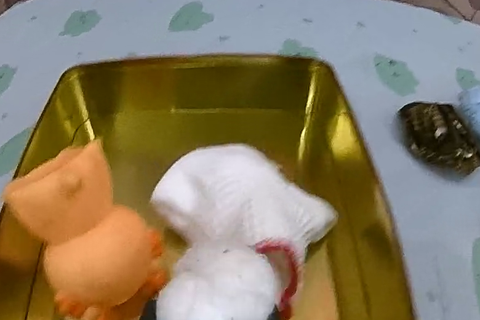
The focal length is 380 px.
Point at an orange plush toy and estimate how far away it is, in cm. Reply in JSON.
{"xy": [93, 241], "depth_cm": 15.1}
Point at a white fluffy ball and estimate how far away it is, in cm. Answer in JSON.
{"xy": [213, 315], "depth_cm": 10.1}
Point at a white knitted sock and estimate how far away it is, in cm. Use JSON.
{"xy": [241, 201], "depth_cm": 16.3}
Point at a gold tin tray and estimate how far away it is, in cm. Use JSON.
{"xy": [370, 180], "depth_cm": 16.8}
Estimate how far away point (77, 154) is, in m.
0.152
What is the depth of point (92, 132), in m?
0.257
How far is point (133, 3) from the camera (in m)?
0.391
